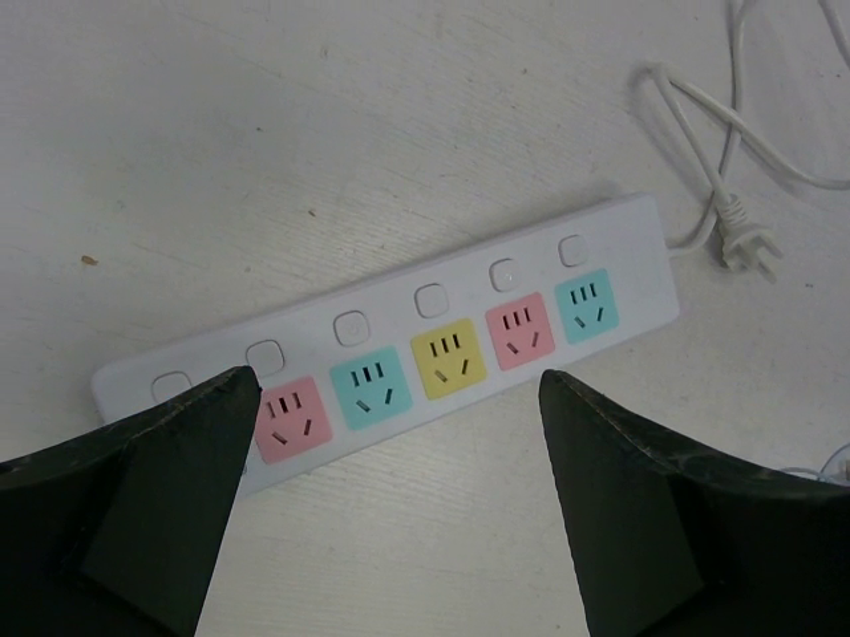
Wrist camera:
Input: Is the power strip on the gripper's right or left side?
Output: left
Input: does the plug near 748,239 fall within 13cm of gripper tips
True or false?
Output: False
